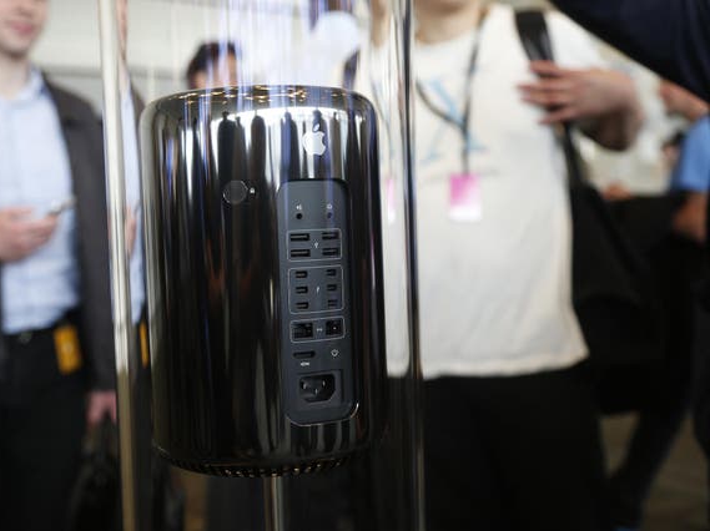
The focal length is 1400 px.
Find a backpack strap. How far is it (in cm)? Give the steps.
Location: (545, 52)
Endpoints: (527, 9), (579, 182)
Apparent size = √((579 - 527)² + (182 - 9)²) = 181 px
Physical size ≈ 30.4 cm
Distance from the camera = focal length × physical size / apparent size = 1400 × 30.4 / 181 = 235.1 cm
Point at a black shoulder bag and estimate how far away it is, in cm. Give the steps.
Location: (602, 268)
Endpoints: (534, 10), (635, 406)
Apparent size = √((635 - 534)² + (406 - 10)²) = 409 px
Physical size ≈ 68.4 cm
Distance from the camera = focal length × physical size / apparent size = 1400 × 68.4 / 409 = 234.1 cm
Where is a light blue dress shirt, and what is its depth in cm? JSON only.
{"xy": [31, 187], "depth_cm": 255.2}
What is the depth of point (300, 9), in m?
1.466
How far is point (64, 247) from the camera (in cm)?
258.8
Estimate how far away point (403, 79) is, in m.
1.519
